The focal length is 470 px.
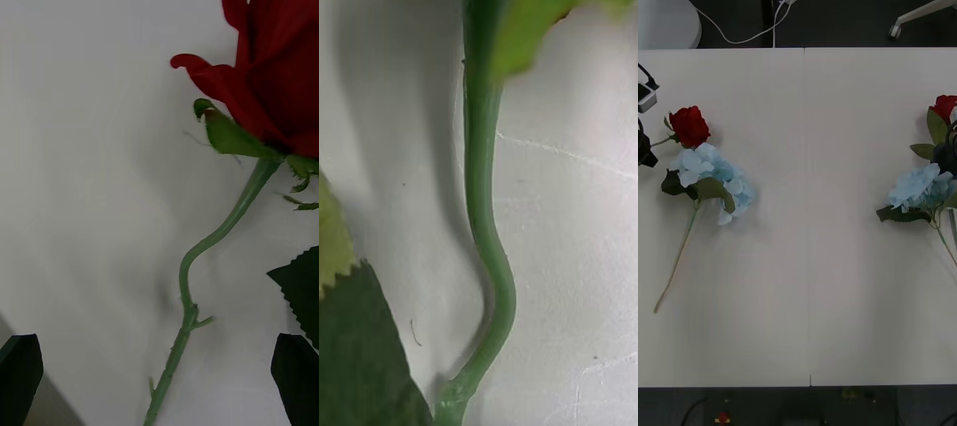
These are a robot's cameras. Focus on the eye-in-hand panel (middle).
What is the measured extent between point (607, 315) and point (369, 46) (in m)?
0.071

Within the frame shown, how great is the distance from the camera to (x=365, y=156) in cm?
9.0

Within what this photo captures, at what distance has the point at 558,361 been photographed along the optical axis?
0.100m

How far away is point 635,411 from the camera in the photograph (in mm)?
103

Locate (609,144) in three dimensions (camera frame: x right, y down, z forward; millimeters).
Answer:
(25, -13, 92)

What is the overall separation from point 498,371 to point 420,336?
0.061ft

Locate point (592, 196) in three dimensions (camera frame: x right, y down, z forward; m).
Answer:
(0.022, -0.003, 0.093)

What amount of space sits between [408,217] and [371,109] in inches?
0.86

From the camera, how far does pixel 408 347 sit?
98 mm

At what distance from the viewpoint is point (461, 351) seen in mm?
98

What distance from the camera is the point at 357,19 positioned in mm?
85

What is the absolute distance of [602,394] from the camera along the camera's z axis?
0.101 meters

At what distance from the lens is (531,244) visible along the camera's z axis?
3.72 inches

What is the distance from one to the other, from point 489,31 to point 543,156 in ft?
0.083

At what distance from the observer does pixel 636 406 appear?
102mm

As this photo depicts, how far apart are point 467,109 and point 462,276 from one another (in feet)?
0.109

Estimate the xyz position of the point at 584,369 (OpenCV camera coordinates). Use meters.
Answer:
(0.023, 0.034, 0.100)

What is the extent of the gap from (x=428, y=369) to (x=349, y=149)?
0.162ft
